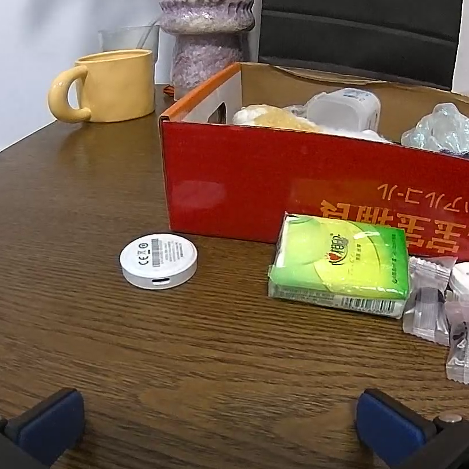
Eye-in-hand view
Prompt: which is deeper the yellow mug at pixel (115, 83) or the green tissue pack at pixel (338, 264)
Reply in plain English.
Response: As for the yellow mug at pixel (115, 83) and the green tissue pack at pixel (338, 264), the farther away is the yellow mug.

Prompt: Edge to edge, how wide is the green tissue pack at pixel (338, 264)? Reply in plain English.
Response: The span of the green tissue pack at pixel (338, 264) from edge to edge is 6.4 centimetres.

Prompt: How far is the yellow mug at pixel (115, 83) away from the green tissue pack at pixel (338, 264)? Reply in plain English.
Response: The segment joining the yellow mug at pixel (115, 83) and the green tissue pack at pixel (338, 264) has a length of 36.7 centimetres.

